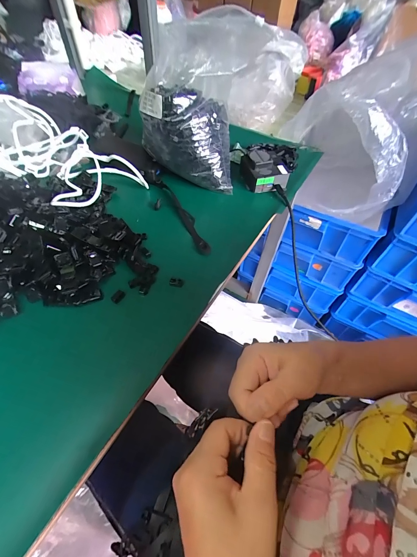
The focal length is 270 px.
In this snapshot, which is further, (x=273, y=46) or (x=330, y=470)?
(x=273, y=46)

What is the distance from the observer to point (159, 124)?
1.362ft

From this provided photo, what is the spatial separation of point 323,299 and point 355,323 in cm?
16.2

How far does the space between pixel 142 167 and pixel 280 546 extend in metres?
0.551

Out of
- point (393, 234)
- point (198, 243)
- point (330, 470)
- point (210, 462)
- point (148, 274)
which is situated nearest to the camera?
point (210, 462)

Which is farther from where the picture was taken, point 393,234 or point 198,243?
point 393,234

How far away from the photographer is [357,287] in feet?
2.949

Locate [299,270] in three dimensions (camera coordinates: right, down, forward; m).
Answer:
(0.337, -0.031, 0.980)

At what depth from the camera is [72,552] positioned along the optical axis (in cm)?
57.8

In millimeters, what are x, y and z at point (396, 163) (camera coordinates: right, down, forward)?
(403, -247, 569)

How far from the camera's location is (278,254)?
0.947m

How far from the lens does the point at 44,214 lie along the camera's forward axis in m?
0.397

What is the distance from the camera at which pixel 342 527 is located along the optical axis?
20.9cm

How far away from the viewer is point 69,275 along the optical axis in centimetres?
33.7

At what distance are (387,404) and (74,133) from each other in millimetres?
643

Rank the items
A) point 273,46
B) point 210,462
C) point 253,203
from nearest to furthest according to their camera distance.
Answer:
point 210,462 → point 253,203 → point 273,46

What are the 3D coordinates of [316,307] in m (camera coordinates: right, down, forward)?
(0.430, 0.114, 1.058)

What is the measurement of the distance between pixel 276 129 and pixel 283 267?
1.528 feet

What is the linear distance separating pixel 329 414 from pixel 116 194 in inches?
18.89

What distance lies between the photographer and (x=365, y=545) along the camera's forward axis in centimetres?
18.7

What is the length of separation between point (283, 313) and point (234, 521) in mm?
1056

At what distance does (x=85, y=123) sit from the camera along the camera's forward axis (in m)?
0.576

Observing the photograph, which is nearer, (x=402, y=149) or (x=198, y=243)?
(x=198, y=243)
